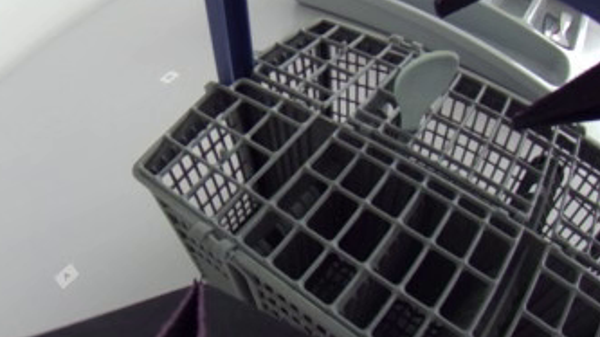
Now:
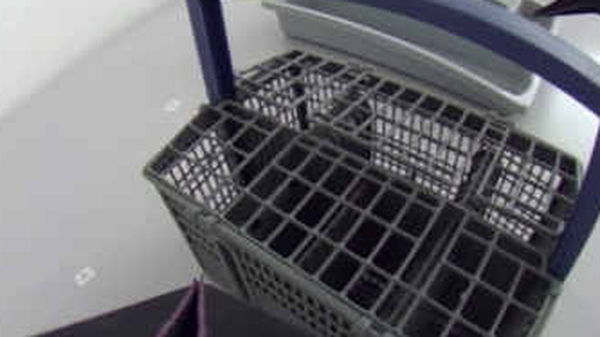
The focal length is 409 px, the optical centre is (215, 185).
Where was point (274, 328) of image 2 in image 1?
on the gripper
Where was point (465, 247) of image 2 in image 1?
[546, 292]
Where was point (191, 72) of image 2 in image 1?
[192, 44]
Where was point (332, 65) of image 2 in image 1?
[370, 43]
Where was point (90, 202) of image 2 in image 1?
[78, 191]
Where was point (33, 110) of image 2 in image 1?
[18, 84]
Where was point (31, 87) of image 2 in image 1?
[17, 58]
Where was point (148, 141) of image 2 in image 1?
[144, 120]
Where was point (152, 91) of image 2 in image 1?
[149, 62]
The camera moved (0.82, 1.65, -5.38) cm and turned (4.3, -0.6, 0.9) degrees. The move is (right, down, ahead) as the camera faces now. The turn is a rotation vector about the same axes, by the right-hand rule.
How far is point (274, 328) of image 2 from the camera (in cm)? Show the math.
Same point in image 1: it moves with the camera, so can't triangulate
Depth: about 7.2 cm
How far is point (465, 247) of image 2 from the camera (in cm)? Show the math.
Same point in image 1: (546, 292)
Lens distortion: too large to triangulate
Depth: about 15.6 cm
